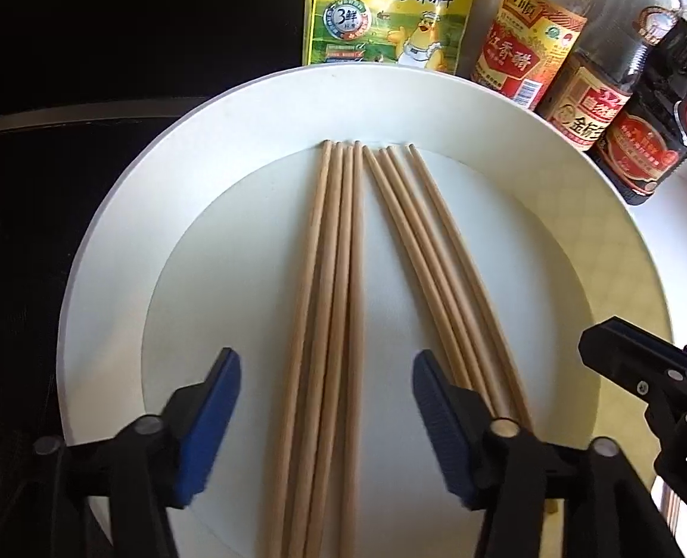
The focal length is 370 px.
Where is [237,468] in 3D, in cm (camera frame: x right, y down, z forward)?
(-4.7, 8.6, 14.4)

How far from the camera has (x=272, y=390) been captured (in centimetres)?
16.1

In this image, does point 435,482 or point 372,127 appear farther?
point 372,127

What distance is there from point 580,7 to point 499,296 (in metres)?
0.214

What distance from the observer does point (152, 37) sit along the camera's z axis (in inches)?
7.59

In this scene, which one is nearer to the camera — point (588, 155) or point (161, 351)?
point (161, 351)

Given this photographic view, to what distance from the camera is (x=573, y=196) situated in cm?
19.4

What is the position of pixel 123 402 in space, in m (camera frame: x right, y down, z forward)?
(-0.094, 0.055, 0.131)

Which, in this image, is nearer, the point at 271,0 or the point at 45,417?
the point at 45,417

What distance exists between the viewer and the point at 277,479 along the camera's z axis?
140mm

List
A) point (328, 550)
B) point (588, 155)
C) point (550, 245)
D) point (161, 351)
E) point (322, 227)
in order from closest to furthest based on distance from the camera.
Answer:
point (328, 550)
point (161, 351)
point (322, 227)
point (550, 245)
point (588, 155)

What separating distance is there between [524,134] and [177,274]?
0.713ft

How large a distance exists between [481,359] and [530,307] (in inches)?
1.95

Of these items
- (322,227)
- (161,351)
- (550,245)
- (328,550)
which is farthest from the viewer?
(550,245)

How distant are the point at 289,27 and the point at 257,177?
0.352ft

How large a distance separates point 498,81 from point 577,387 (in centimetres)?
22.5

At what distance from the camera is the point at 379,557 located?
5.26 inches

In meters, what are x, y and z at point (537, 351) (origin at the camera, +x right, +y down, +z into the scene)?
(0.112, 0.042, 0.186)

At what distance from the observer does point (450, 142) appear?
22.0 cm

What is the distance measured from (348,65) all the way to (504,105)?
0.095m

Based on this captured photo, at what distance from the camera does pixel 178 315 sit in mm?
168

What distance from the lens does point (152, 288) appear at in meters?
0.170

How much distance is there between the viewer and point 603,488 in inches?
2.14
